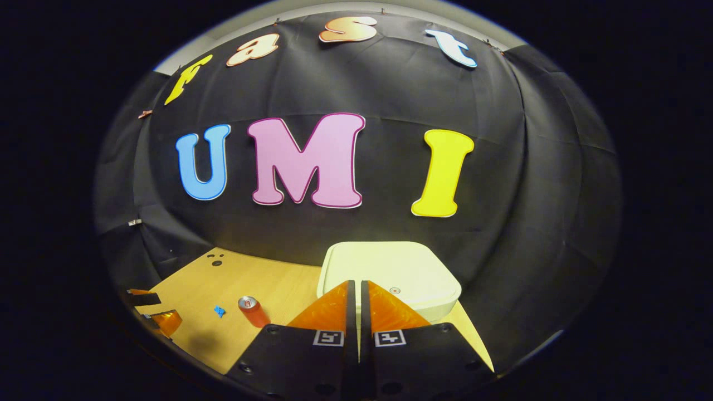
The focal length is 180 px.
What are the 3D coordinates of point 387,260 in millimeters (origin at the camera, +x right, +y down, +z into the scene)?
(55, 107, 298)

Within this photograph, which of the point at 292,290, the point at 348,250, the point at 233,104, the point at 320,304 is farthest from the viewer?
the point at 292,290

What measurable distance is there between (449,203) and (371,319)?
0.53 m

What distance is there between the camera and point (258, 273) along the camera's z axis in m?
0.62

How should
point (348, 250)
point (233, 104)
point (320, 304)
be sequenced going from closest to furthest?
point (320, 304), point (348, 250), point (233, 104)

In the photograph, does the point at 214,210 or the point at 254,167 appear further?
the point at 214,210

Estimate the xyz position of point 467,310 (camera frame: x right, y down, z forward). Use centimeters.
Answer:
(57.0, 60.8, 63.5)

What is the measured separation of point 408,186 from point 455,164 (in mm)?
171

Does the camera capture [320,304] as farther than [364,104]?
No

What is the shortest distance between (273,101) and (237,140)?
0.18 metres

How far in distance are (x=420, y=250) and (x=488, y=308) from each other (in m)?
0.68

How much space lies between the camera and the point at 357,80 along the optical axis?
384 millimetres

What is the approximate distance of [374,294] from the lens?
4.66 inches

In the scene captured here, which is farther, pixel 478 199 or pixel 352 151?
pixel 478 199

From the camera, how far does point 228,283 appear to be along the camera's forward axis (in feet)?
1.67

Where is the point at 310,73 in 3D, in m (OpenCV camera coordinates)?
(-0.136, -0.441, 0.372)

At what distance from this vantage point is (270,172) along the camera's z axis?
0.49 meters

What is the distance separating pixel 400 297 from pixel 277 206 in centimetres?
48.9

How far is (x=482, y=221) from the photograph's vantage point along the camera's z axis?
1.768 ft

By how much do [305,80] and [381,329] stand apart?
0.60m

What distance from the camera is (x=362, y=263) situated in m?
0.29

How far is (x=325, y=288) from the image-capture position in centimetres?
21.6

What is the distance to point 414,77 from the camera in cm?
37.0
